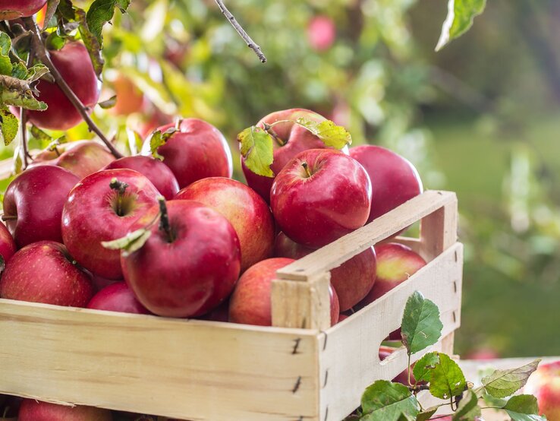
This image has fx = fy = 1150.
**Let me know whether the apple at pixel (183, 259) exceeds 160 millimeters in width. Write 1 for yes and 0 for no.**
0

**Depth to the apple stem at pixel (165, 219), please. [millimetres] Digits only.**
746

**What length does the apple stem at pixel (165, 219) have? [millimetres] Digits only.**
30

